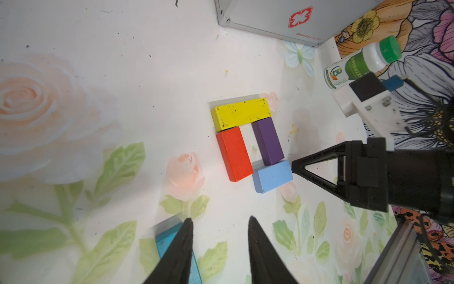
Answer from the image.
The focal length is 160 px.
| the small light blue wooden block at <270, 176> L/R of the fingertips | right |
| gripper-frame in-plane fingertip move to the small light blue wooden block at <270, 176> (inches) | 2.6 to the right, 2.1 down |
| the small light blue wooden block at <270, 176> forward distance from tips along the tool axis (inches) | 4.2 |
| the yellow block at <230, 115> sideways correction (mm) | 11 to the right |
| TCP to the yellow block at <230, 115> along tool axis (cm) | 13.3 |
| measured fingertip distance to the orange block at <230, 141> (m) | 0.112 |
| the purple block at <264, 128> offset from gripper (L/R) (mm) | 59 to the right |
